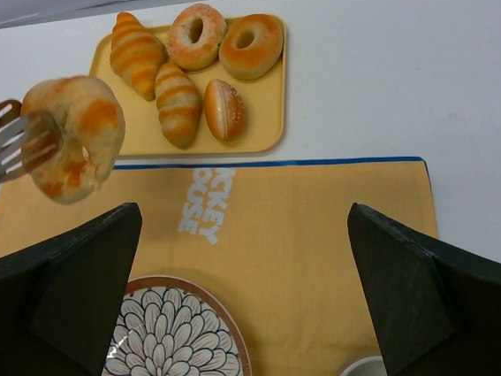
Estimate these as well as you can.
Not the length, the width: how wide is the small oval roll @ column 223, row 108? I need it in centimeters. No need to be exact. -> 5 cm
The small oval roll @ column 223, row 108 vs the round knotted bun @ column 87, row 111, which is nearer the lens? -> the round knotted bun
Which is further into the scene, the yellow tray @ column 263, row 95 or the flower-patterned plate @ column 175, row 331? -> the yellow tray
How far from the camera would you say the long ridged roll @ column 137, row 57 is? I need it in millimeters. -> 491 mm
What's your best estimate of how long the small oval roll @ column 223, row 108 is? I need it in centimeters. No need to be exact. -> 8 cm
